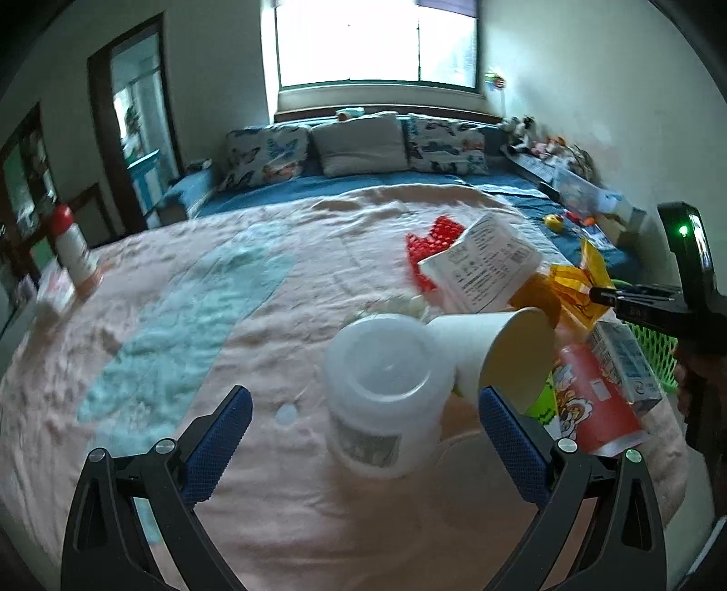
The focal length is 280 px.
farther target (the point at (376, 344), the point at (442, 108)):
The point at (442, 108).
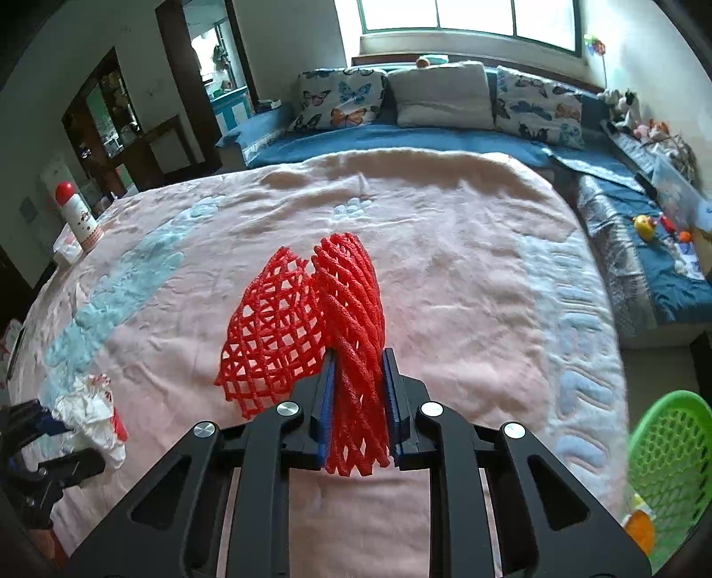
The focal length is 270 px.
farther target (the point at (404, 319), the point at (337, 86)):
The point at (337, 86).
